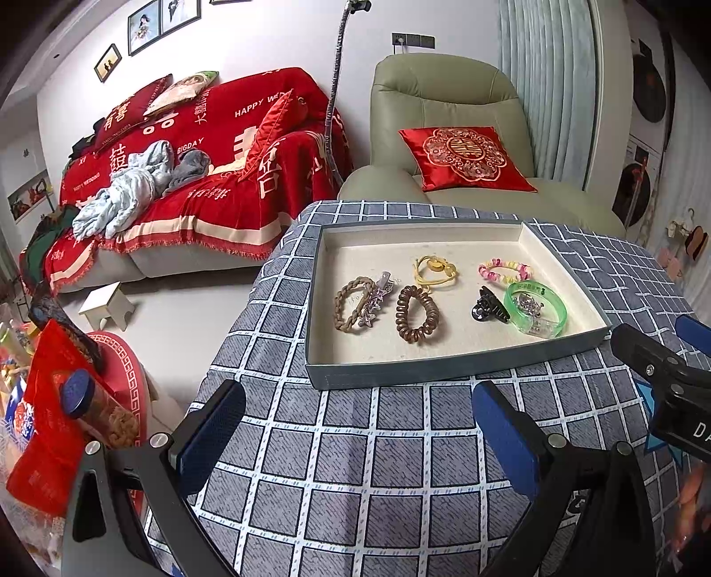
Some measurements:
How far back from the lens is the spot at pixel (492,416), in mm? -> 87 mm
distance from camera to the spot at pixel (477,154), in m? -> 0.795 m
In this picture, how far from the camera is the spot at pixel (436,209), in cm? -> 43.2 cm
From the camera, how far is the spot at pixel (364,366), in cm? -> 18.4 cm
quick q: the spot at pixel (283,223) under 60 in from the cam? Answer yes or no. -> yes
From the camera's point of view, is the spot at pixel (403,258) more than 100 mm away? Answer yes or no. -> yes
